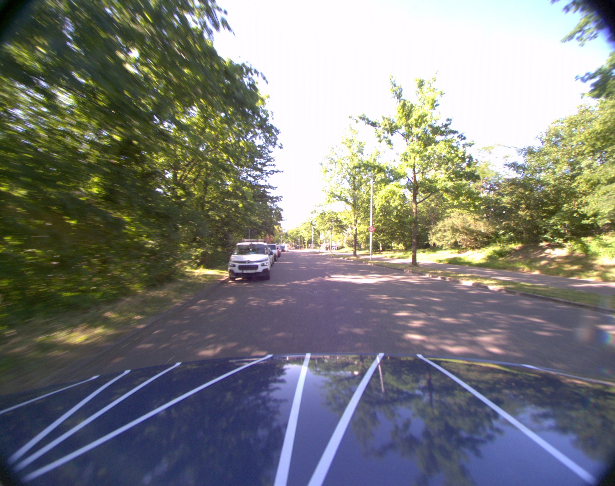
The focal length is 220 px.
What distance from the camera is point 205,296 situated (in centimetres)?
716

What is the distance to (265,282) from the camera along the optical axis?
32.0 feet

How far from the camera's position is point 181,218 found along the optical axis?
6.50 m

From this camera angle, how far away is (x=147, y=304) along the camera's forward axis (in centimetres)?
557

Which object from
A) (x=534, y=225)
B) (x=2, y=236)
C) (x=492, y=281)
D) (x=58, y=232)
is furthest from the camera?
(x=534, y=225)

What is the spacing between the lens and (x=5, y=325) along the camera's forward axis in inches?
134

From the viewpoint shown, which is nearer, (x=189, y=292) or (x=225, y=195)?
(x=189, y=292)

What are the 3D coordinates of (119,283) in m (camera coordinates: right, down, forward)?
(-4.69, 0.95, 5.35)

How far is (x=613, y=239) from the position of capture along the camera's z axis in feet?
37.5

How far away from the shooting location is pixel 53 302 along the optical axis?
4278 millimetres

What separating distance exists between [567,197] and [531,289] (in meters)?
7.02

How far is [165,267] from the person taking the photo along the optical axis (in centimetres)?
720

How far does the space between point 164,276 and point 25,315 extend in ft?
12.2

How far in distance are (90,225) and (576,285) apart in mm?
17841

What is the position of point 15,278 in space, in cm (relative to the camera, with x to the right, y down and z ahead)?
(-475, 54, 350)

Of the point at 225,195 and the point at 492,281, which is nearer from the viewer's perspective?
the point at 492,281

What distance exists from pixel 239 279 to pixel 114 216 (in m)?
4.52

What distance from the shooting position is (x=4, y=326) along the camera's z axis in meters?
3.38

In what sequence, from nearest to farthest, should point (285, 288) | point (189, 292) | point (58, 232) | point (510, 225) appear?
point (58, 232)
point (189, 292)
point (285, 288)
point (510, 225)

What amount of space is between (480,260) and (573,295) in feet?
33.7

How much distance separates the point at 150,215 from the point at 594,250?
19853mm

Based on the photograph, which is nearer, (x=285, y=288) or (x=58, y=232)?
(x=58, y=232)

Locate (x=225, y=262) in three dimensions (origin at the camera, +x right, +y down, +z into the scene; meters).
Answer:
(-5.88, 1.23, 15.17)
